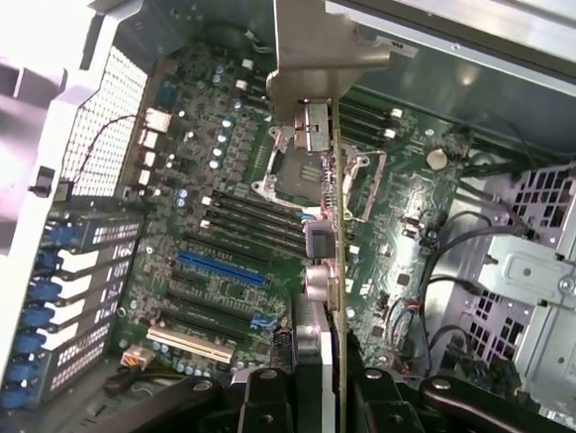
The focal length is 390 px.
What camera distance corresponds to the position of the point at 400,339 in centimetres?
38.6

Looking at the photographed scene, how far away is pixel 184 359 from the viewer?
0.392 m

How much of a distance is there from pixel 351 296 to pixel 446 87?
8.19 inches

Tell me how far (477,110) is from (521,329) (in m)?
0.187

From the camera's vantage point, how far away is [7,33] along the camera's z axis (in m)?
0.405

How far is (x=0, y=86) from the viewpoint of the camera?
371mm

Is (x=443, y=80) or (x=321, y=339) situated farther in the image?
(x=443, y=80)

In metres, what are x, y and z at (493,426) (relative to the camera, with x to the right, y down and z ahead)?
(0.046, 0.047, 0.084)

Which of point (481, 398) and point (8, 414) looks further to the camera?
point (8, 414)

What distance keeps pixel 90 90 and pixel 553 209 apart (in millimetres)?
365

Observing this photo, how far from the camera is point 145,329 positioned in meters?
0.394

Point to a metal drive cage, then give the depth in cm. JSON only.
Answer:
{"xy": [535, 272], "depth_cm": 30.2}

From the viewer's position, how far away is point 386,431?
0.255ft

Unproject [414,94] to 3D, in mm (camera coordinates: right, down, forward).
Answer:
(112, -108, 346)

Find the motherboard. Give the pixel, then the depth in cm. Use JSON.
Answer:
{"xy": [219, 183], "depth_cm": 38.6}

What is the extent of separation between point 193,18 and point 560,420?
421 millimetres

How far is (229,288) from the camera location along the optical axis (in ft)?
1.276

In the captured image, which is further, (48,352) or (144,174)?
(144,174)

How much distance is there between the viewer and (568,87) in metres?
0.232

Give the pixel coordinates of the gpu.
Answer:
(323, 233)
